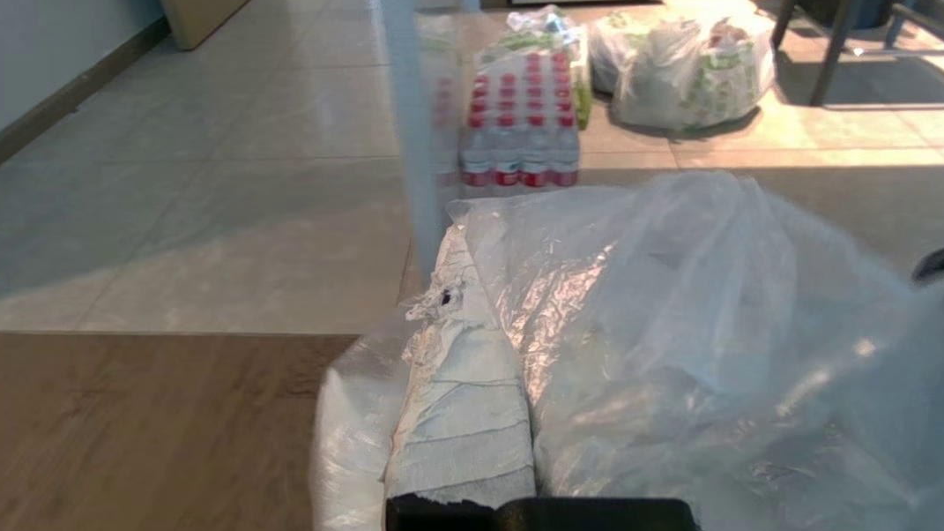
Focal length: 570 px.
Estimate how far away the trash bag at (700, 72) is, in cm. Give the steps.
Actual span ≈ 39.6 cm
Endpoints: (619, 77), (774, 68)
Span in pixels = √((774 - 619)² + (77 - 68)²) = 155 px
Distance from the camera = focal length × actual span / span in pixels = 570 × 39.6 / 155 = 145.6 cm
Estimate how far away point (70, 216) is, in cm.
137.4
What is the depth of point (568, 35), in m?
1.668
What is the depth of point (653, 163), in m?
1.414
